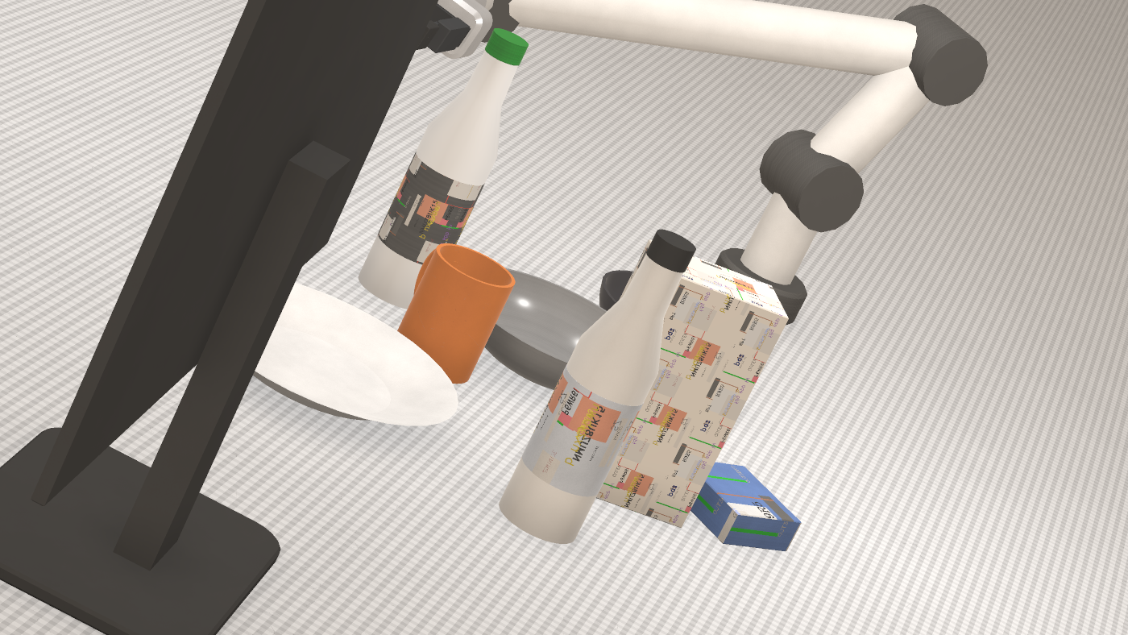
Along the camera's viewing axis, the bottle at (596,401) is 222cm out.
Along the viewing axis, the plate at (352,364) lies beyond the point at (147,598) by 49cm.
The depth of the point at (948,194) is 367cm.
Relative to the camera, the mug at (456,307) sits at a depth of 242cm.
As the crow flies, the plate at (352,364) to the bottle at (596,401) is 24cm.
Judging by eye, the point at (365,64) is 195cm from the camera.
